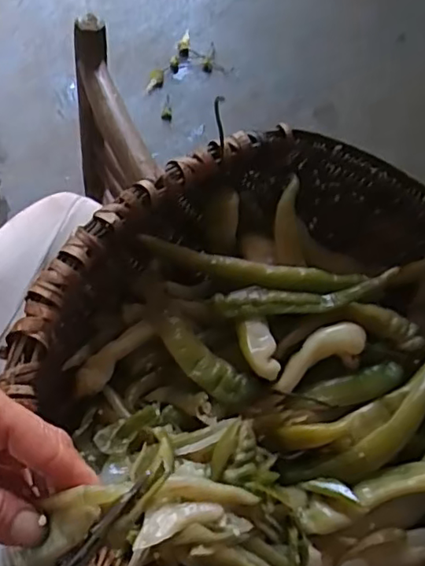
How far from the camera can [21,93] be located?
3.216 ft

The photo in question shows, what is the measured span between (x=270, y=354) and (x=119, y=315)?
0.120 metres

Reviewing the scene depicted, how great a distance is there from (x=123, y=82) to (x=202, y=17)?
0.671ft

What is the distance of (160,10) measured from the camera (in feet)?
3.472

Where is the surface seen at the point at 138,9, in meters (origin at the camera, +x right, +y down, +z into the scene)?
(-0.138, -0.508, 1.052)

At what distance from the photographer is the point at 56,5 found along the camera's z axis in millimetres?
1045

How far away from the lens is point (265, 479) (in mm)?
404

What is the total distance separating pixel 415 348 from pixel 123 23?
85.1 cm

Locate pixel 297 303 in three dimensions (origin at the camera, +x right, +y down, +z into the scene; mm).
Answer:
(61, 15, 437)

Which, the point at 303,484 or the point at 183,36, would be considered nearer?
the point at 303,484

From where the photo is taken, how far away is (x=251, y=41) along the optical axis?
1048 millimetres

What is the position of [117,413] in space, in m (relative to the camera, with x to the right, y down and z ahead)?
(-0.069, 0.094, 0.415)

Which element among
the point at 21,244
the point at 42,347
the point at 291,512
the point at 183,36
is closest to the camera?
the point at 42,347

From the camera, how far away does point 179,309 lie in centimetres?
45.8

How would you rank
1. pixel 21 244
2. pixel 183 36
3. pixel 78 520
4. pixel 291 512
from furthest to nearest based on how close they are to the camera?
pixel 183 36, pixel 21 244, pixel 291 512, pixel 78 520

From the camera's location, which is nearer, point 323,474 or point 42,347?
point 42,347

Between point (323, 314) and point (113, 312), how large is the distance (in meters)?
0.158

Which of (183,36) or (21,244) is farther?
(183,36)

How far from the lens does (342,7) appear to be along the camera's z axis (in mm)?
1098

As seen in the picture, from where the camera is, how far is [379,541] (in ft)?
1.344

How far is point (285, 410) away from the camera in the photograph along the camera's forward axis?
0.424m

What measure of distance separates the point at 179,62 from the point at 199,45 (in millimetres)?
53

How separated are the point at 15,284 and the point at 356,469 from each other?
282mm
